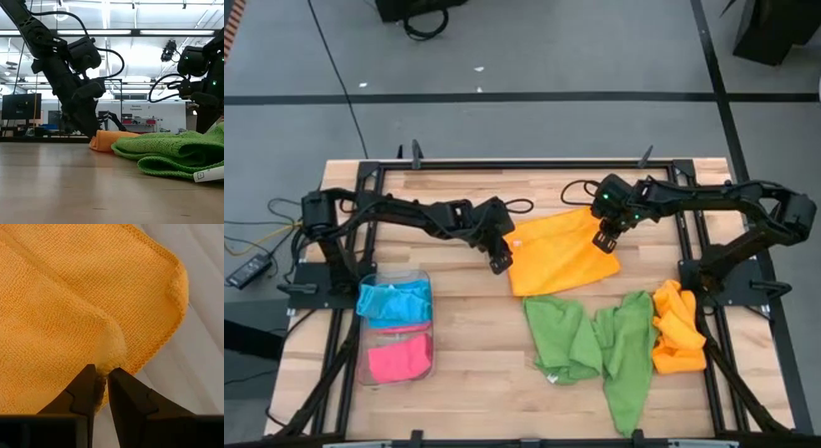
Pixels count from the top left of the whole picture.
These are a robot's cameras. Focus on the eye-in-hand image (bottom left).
lateral delta fingertips to the small raised pucker at (109, 351)
Tell me briefly.
Answer: About 0.3 cm to the right.
Estimate the vertical offset, in the gripper's own frame, from the end-effector axis to the small raised pucker at (109, 351). Tell me briefly.
Answer: Approximately 0.8 cm up.
How far forward, along the gripper's axis, is the small raised pucker at (109, 351) from the tips of the jaws? Tell me briefly.
Answer: The small raised pucker at (109, 351): 0.9 cm.
